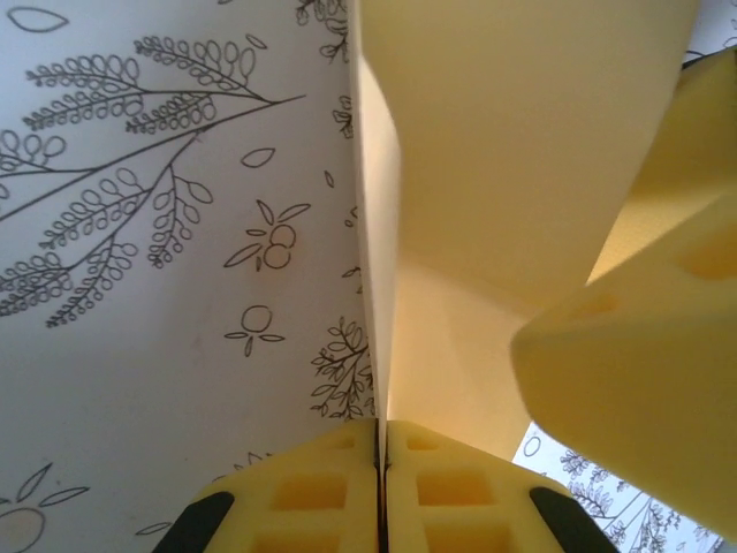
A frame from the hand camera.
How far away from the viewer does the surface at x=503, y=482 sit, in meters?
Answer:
Roughly 0.065 m.
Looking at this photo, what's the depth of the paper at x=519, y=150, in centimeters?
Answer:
It's 9.6 cm away.
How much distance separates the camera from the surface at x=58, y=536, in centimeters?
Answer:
Maybe 7.7 cm.
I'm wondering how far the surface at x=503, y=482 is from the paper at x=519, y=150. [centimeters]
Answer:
approx 6.6 cm
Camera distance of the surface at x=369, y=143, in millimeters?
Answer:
90 mm.
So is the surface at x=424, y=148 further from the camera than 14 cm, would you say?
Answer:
No.
